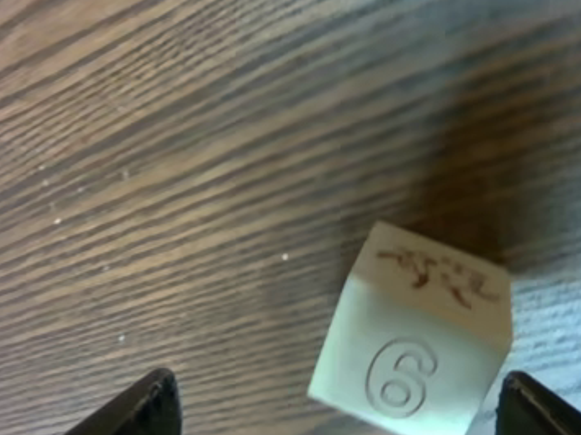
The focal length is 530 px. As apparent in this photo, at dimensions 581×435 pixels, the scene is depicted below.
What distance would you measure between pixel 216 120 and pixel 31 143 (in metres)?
0.055

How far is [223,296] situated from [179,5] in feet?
0.234

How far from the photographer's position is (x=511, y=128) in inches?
4.04

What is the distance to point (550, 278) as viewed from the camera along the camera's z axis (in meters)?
0.110

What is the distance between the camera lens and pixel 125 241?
145 mm

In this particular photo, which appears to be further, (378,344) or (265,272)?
(265,272)

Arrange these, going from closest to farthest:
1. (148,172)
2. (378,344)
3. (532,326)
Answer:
(378,344) < (532,326) < (148,172)

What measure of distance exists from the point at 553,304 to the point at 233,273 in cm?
7.6

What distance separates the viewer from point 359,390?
96 mm

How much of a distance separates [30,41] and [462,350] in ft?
0.401

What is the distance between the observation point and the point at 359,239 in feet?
0.399

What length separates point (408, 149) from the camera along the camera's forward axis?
0.364 feet

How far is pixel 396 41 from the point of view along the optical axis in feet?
0.342

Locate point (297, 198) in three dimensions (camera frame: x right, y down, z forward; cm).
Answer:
(0.2, -0.4, 12.4)

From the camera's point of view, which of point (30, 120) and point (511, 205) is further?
point (30, 120)

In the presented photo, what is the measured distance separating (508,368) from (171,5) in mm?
113

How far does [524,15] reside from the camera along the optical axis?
9.5 cm

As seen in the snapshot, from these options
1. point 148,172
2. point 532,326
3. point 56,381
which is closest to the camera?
point 532,326

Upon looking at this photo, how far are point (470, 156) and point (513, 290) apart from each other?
3.2cm

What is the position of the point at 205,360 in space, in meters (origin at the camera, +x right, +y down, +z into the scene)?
(-0.023, 0.039, 0.150)

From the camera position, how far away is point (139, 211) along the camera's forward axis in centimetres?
14.0

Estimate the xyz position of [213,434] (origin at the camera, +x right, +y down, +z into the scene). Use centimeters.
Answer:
(-2.2, 6.3, 15.8)
